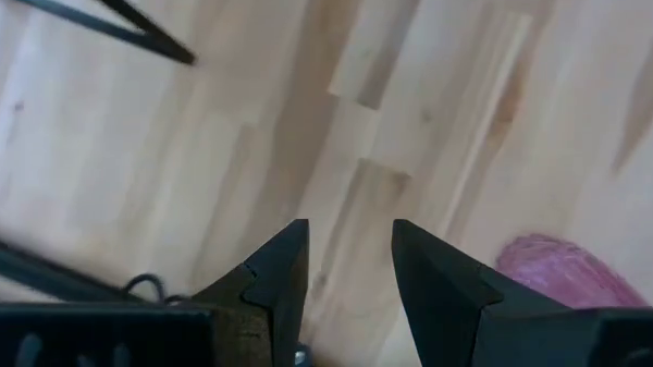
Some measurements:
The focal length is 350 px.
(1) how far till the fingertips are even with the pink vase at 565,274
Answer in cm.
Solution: approx. 14.4 centimeters
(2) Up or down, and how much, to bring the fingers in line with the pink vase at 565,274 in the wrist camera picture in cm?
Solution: down by 12.0 centimeters
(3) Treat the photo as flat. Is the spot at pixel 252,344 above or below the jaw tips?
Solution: below
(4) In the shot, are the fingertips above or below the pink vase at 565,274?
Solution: above
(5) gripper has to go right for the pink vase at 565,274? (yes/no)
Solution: yes
